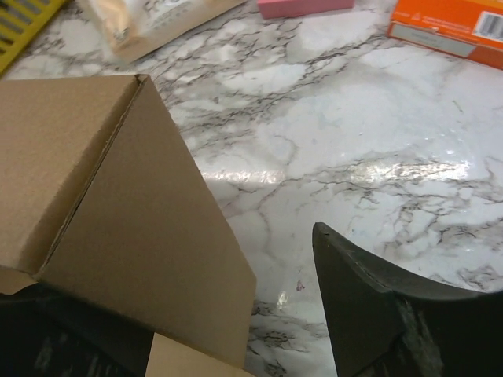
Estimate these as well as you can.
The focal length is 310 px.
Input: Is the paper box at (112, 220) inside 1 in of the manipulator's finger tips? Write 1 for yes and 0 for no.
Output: 0
